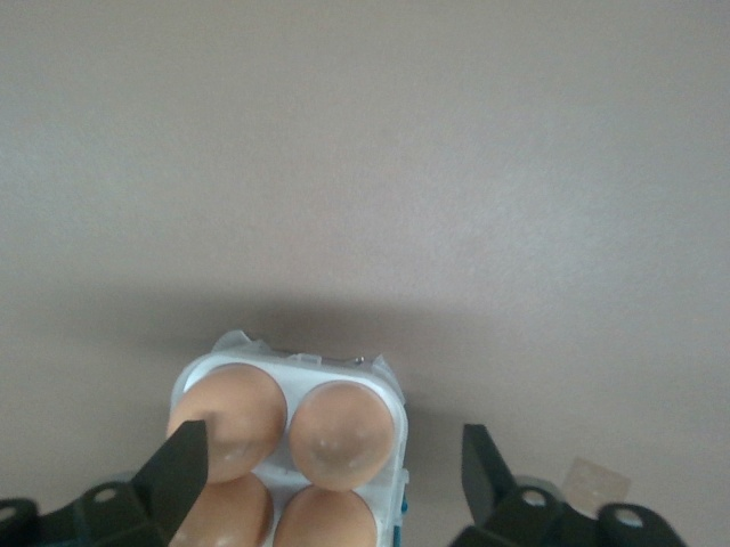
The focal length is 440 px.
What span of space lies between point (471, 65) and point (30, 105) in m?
0.229

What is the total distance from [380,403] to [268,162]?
0.129 m

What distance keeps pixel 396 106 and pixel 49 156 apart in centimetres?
18.3

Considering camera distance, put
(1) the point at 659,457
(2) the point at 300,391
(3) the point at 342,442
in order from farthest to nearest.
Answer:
1. (1) the point at 659,457
2. (2) the point at 300,391
3. (3) the point at 342,442

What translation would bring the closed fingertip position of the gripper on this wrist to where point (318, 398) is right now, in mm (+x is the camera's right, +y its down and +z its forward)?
(-9, -10, 16)

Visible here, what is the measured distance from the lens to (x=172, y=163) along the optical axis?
0.739 ft

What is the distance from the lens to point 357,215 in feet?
0.719

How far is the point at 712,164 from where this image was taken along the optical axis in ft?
0.684

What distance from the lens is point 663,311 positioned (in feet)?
0.690

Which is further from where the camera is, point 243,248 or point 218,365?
point 243,248

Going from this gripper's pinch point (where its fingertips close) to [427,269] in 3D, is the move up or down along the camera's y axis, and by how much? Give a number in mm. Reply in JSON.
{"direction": "up", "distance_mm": 63}

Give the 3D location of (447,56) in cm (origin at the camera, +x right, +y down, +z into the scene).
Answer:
(3.9, -10.8, 21.6)

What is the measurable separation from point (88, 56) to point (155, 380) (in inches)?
6.79

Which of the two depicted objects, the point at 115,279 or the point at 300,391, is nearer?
the point at 300,391

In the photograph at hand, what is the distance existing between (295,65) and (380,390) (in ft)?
0.536

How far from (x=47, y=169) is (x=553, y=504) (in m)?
0.270

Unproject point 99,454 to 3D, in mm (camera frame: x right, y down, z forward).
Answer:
(-140, 94, 229)

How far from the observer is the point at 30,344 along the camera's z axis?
23.1cm

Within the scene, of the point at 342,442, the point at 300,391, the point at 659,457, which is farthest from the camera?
the point at 659,457

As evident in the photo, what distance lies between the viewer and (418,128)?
21.7 cm

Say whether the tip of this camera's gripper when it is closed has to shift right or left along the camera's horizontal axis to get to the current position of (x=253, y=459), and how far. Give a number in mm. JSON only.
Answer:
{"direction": "left", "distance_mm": 34}

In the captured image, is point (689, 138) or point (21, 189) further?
point (21, 189)

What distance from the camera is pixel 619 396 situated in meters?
0.212

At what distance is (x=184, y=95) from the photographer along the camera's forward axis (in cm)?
22.5

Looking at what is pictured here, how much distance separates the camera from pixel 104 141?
0.227m

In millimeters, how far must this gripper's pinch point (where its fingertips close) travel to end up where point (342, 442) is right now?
5

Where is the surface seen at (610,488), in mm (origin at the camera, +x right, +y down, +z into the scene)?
(118, 103, 212)
